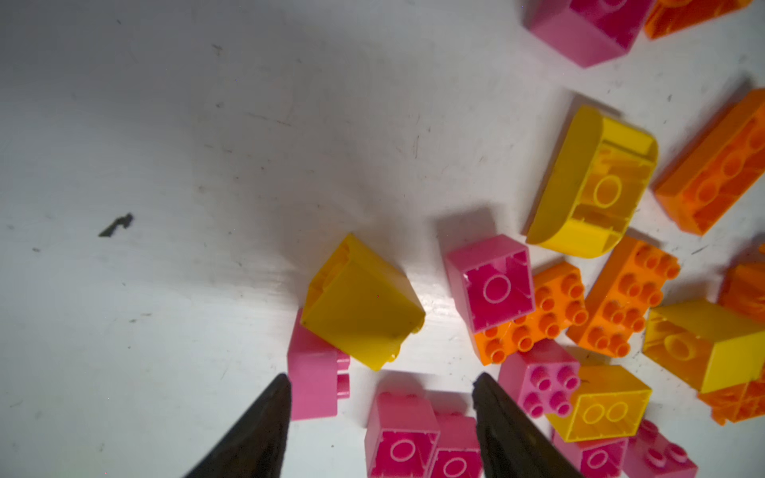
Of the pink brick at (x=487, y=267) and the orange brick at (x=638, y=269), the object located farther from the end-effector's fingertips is the orange brick.
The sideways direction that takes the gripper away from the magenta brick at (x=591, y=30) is left.
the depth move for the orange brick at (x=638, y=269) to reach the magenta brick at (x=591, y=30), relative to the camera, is closer
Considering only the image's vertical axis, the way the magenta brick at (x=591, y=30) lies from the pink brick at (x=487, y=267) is up.
